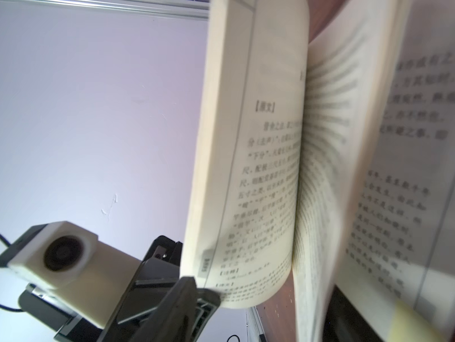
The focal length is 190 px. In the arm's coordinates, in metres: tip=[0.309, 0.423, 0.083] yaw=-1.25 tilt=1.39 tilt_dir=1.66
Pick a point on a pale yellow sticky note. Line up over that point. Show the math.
Pale yellow sticky note: at (411, 328)
Where the gripper would land: (374, 265)
Offset right in the picture ≈ 0.023 m
Offset up in the picture ≈ -0.014 m
Picture right, in the arm's axes = (cos(yaw), sin(yaw)) = (cos(-1.25), sin(-1.25)) = (0.315, -0.949)
Picture up, in the arm's axes = (-sin(yaw), cos(yaw)) = (0.949, 0.315)
Move = offset right × picture right + offset up × picture up = 0.023 × (0.315, -0.949) + (-0.014) × (0.949, 0.315) = (-0.006, -0.026) m
Target = tip + move = (0.309, 0.423) + (-0.006, -0.026) = (0.303, 0.397) m
Distance to move = √((-0.006)² + (-0.026)²) = 0.027 m
Lined up to begin with (within 0.02 m)? 0.027 ≥ 0.02, so no
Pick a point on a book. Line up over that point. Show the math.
Book: at (385, 150)
Where the gripper would land: (374, 265)
Offset right in the picture ≈ -0.004 m
Offset up in the picture ≈ 0.060 m
Picture right, in the arm's axes = (cos(yaw), sin(yaw)) = (cos(-1.25), sin(-1.25)) = (0.315, -0.949)
Picture up, in the arm's axes = (-sin(yaw), cos(yaw)) = (0.949, 0.315)
Move = offset right × picture right + offset up × picture up = -0.004 × (0.315, -0.949) + 0.060 × (0.949, 0.315) = (0.056, 0.023) m
Target = tip + move = (0.309, 0.423) + (0.056, 0.023) = (0.365, 0.446) m
Distance to move = √(0.056² + 0.023²) = 0.061 m
Lined up to begin with (within 0.02 m)? 0.061 ≥ 0.02, so no
